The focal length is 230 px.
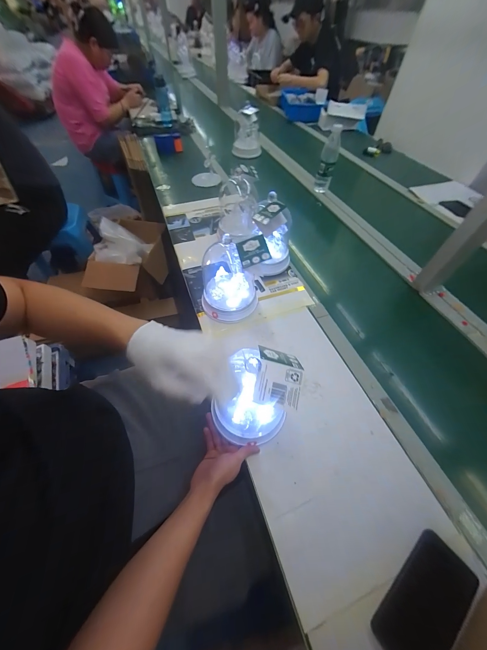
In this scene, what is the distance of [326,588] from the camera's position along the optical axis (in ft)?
1.14

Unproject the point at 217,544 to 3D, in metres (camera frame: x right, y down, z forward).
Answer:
(-0.045, 0.376, 0.396)

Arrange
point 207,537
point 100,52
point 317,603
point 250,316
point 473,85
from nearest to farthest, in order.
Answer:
point 317,603
point 207,537
point 250,316
point 473,85
point 100,52

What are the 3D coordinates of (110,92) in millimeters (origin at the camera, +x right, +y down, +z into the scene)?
(-982, -1715, 1703)

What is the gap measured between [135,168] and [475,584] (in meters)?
1.63

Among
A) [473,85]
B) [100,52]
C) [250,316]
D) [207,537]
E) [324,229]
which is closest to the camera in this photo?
[207,537]

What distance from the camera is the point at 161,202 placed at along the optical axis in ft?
3.07

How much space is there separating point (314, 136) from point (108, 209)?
5.342ft

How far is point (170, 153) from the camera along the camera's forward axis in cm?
121.2

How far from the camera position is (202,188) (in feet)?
3.44

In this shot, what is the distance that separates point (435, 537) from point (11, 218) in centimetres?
191.1

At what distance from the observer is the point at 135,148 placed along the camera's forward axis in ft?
4.24

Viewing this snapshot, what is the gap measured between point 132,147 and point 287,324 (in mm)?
1412

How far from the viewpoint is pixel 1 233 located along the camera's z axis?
47.20 inches

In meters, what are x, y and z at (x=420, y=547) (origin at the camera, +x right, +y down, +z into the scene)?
(0.291, 0.367, 0.380)

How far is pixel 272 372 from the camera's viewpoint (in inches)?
13.58

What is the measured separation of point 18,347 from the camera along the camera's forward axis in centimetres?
86.0

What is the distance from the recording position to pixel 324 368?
0.55 m

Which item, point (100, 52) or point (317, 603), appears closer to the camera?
point (317, 603)

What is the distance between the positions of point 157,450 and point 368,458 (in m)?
0.40

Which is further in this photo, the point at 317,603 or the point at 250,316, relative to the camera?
the point at 250,316

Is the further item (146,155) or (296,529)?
(146,155)

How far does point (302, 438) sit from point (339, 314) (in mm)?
856
